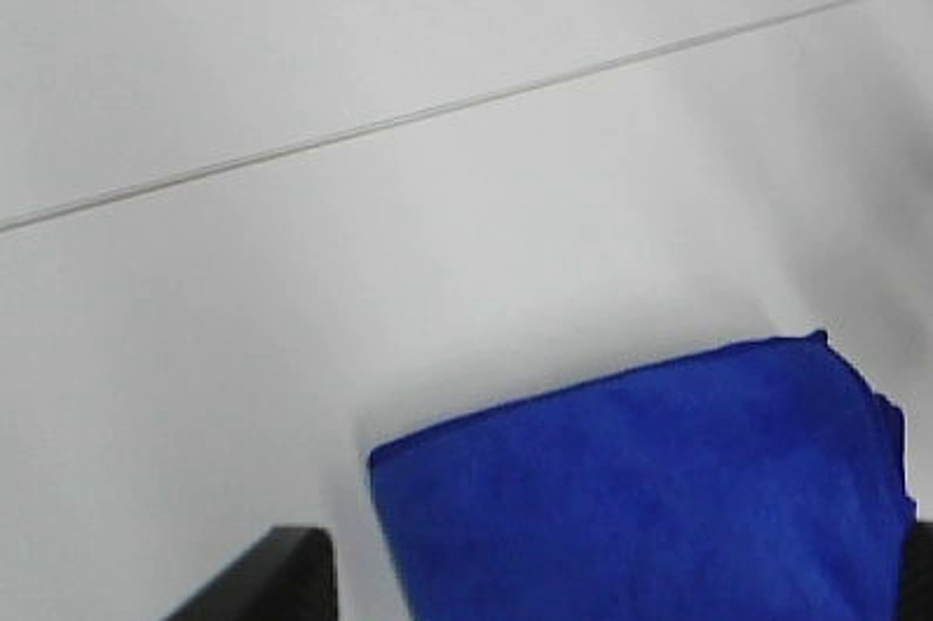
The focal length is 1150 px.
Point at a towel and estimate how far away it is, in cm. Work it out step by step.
Location: (631, 528)
Opposite edges: (410, 613), (902, 444)
Size in the image = √((902 - 410)² + (613 - 444)²) = 520 px
Actual size ≈ 18.1 cm
Depth = focal length · actual size / size in the image = 1150 · 18.1 / 520 = 40.0 cm
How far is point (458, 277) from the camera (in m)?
0.427
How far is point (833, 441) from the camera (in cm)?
40.4
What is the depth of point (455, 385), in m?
0.412
